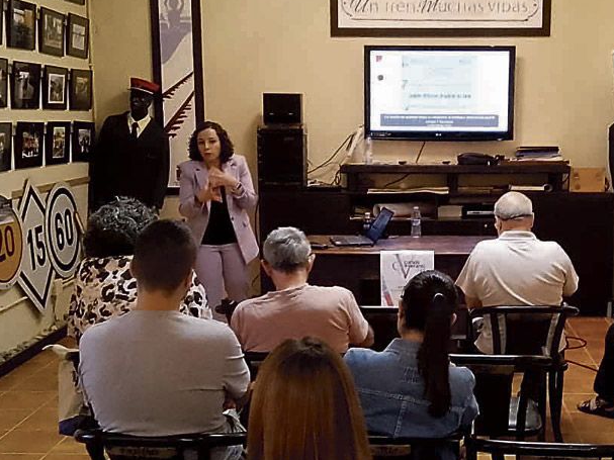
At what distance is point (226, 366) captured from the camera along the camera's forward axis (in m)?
2.89

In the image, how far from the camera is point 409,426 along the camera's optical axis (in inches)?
106

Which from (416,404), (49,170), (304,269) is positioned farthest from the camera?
(49,170)

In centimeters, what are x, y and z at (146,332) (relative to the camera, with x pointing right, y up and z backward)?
(-48, -31, -286)

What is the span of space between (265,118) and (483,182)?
1696mm

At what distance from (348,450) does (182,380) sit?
49.5 inches

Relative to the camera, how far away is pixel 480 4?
695 centimetres

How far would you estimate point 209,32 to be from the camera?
724 cm

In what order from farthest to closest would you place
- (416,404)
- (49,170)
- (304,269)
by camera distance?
(49,170), (304,269), (416,404)

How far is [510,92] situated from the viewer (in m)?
6.93

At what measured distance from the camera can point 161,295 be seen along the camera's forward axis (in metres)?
2.91

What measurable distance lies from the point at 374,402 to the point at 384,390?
0.15 ft

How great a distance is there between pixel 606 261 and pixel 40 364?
12.9 ft

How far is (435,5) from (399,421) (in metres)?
4.90

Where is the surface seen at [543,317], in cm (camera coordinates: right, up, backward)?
(99, -37, -383)

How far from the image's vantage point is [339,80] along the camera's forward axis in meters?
7.16

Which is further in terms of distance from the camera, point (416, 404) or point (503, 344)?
point (503, 344)

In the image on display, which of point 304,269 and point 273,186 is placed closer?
point 304,269

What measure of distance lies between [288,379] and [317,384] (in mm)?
52

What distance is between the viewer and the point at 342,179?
282 inches

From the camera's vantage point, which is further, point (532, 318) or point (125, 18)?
point (125, 18)

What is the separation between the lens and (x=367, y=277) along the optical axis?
5.43 m

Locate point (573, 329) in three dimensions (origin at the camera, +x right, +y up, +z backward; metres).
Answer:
(1.88, -0.70, -6.46)
